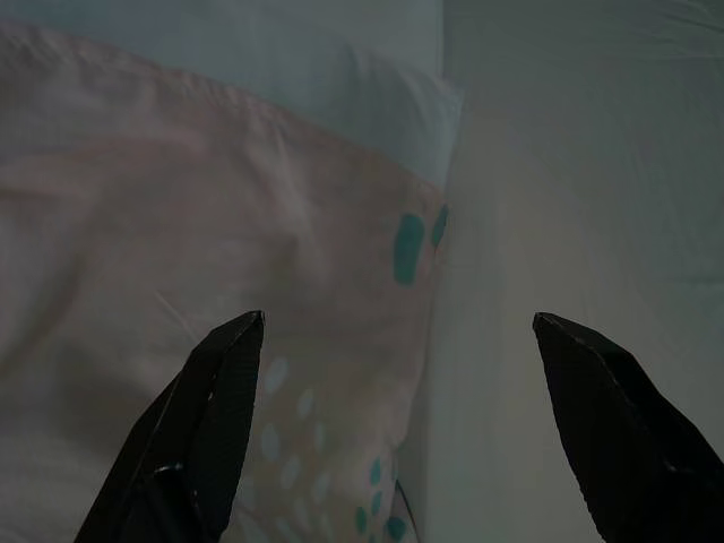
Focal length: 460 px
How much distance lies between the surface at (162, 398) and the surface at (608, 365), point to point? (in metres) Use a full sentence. The actual distance between the surface at (162, 398) and the surface at (608, 365) is close to 0.079 m.
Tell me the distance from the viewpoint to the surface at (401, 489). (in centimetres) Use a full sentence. The surface at (401, 489) is at a depth of 32.8 cm.
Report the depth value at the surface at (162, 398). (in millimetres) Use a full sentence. The surface at (162, 398) appears at a camera distance of 79 mm.
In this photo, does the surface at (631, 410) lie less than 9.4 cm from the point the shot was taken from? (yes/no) yes
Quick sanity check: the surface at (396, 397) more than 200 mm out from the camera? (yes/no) yes
